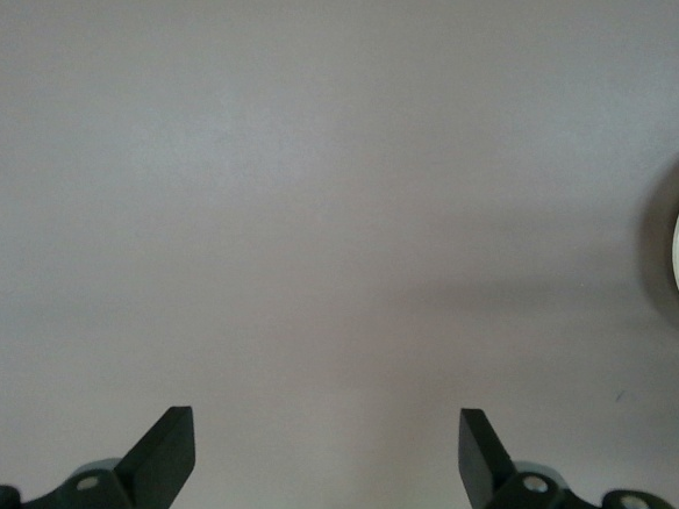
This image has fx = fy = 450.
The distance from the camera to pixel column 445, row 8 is 21.9 in.
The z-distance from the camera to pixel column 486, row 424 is 5.3 in.
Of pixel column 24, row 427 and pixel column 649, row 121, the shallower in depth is pixel column 649, row 121.
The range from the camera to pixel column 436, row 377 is 25.1 in.
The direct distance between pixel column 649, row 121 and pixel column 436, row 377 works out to 17.2 in.
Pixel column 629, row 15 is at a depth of 21.3 in.
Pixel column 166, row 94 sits 23.5 in from the camera.
